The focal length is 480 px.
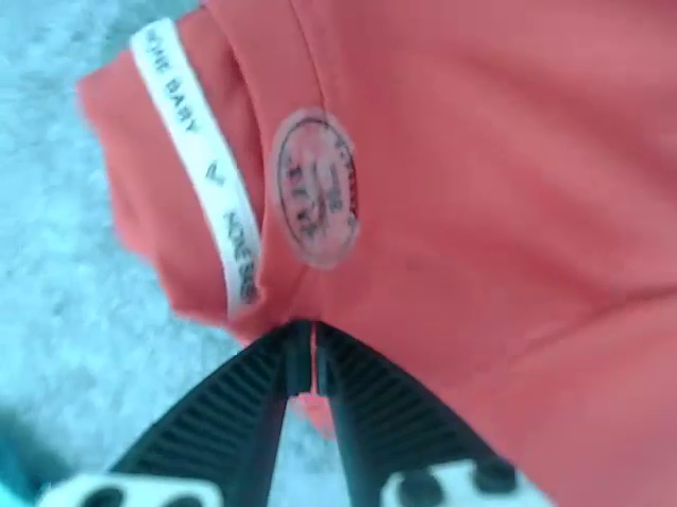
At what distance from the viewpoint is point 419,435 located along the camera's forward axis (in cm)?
8.8

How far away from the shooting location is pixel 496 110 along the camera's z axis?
0.412ft

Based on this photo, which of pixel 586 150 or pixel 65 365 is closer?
pixel 586 150

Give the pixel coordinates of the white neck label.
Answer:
[202,160]

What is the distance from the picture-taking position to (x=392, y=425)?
92 millimetres

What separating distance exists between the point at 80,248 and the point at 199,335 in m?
0.04

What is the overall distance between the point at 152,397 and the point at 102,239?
56mm

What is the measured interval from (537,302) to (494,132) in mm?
52

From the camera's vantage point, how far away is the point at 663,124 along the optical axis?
0.409ft

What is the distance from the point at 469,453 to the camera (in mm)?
82

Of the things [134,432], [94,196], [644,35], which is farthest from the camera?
[134,432]

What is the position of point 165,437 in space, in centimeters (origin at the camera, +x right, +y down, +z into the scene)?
(-3.1, 3.3, 8.7)

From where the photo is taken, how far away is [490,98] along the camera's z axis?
12.5cm

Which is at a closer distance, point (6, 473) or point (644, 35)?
point (644, 35)

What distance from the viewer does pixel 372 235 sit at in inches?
5.42

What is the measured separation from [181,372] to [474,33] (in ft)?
0.44

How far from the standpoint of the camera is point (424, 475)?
0.08 meters

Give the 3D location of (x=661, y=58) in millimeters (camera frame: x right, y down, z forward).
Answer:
(81, -49, 119)
